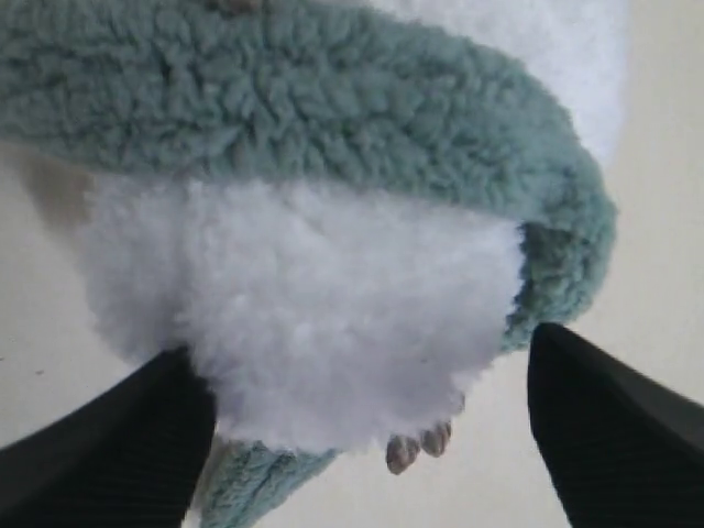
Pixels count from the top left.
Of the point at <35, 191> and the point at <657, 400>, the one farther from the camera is the point at <35, 191>.
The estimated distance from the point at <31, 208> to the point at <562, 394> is 7.2 in.
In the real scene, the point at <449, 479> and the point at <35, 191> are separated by 11.2 in, point to point.
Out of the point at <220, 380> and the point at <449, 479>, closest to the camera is the point at <220, 380>.
